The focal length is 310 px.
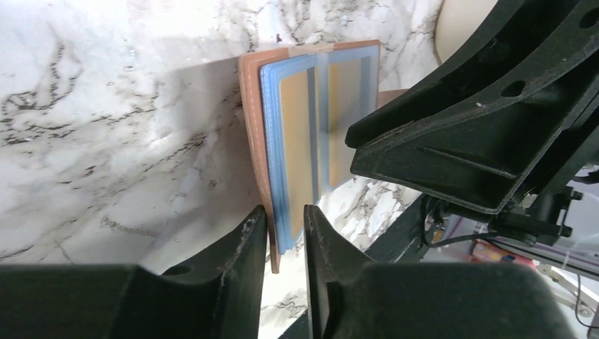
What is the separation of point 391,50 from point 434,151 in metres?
0.135

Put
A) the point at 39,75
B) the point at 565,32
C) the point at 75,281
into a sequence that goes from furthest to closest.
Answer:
the point at 565,32 > the point at 39,75 > the point at 75,281

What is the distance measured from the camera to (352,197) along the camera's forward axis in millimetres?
267

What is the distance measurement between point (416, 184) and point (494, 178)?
40 millimetres

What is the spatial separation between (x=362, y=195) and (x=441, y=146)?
0.131 m

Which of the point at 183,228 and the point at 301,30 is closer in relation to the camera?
the point at 183,228

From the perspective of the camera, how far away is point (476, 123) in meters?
0.146

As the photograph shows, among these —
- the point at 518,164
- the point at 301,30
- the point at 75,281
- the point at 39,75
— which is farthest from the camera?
the point at 301,30

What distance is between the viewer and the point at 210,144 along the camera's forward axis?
149 millimetres

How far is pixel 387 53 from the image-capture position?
0.250 metres

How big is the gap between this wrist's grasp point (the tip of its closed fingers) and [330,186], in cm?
6.8

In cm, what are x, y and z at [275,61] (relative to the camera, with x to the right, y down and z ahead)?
(-1.1, -4.7, 12.9)

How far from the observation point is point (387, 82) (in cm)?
26.2

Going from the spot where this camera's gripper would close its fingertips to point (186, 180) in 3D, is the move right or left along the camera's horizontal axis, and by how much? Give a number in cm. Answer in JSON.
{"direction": "left", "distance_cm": 4.7}

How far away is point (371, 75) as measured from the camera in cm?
22.1

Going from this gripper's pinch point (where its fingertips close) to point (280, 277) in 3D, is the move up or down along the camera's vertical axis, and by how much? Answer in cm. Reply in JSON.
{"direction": "down", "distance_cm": 5.6}

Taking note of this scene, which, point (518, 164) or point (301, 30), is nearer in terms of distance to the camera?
point (518, 164)

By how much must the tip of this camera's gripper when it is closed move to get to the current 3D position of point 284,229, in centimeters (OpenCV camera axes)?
(-0.2, 1.0, 0.4)

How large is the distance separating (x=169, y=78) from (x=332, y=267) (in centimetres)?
10.2

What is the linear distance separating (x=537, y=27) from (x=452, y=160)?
7.7 centimetres

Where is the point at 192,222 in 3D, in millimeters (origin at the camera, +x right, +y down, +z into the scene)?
(-55, 24, 152)

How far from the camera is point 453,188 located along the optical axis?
16.6 cm

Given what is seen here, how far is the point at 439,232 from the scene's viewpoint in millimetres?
486

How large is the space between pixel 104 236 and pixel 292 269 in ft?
0.442

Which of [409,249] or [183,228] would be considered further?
[409,249]

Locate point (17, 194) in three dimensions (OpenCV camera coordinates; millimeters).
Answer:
(-93, 7, 99)

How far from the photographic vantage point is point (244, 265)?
0.087 meters
